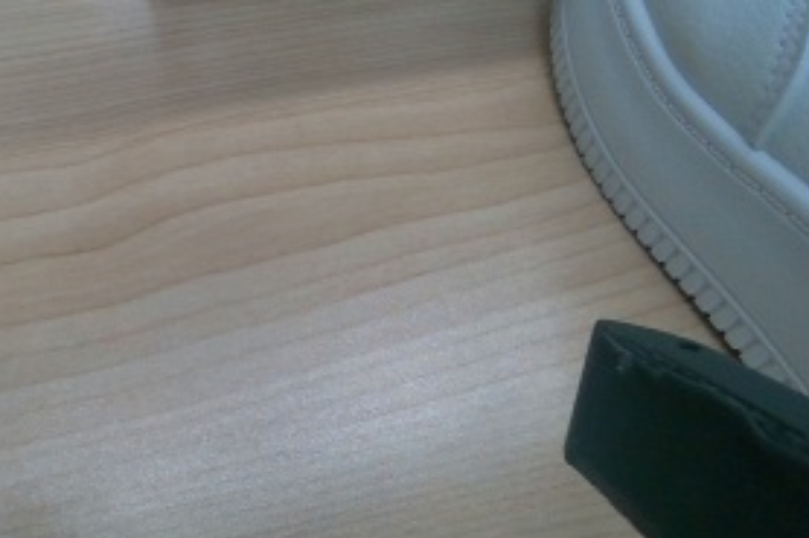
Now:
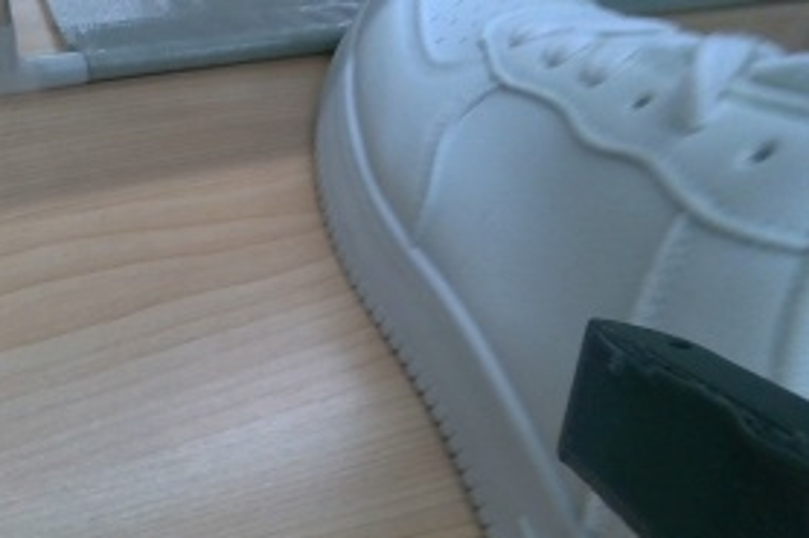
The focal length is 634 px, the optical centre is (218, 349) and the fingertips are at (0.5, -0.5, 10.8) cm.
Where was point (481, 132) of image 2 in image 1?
out of view
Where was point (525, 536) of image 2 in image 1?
out of view
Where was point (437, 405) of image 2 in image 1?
[773, 365]
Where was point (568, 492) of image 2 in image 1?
out of view
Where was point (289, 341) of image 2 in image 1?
[547, 280]
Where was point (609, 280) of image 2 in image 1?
out of view
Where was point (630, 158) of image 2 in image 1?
out of view
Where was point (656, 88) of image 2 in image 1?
out of view
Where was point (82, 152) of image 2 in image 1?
[265, 53]
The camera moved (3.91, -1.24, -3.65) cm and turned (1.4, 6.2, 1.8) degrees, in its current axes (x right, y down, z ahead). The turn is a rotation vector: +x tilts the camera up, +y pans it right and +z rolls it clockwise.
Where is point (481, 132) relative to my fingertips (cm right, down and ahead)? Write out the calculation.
In image 1: out of view, so can't triangulate
Depth by eye ≈ 16.4 cm
Right of the camera = (x - centre x) * depth / focal length = (481 - 218) * 16.4 / 634 = 6.8 cm
Down from the camera = (y - centre y) * depth / focal length = (132 - 349) * 16.4 / 634 = -5.6 cm
From the fingertips = (right, down, depth) - fingertips = (6.8, -5.6, 16.4) - (0.5, -0.5, 10.8) = (6.3, -5.1, 5.6) cm
Is that point where the fingertips would close? no
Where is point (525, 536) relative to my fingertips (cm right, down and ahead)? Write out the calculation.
In image 1: out of view, so can't triangulate
Depth by eye ≈ 15.4 cm
Right of the camera = (x - centre x) * depth / focal length = (525 - 218) * 15.4 / 634 = 7.5 cm
Down from the camera = (y - centre y) * depth / focal length = (536 - 349) * 15.4 / 634 = 4.5 cm
From the fingertips = (right, down, depth) - fingertips = (7.5, 4.5, 15.4) - (0.5, -0.5, 10.8) = (7.0, 5.0, 4.6) cm
Is that point where the fingertips would close? no
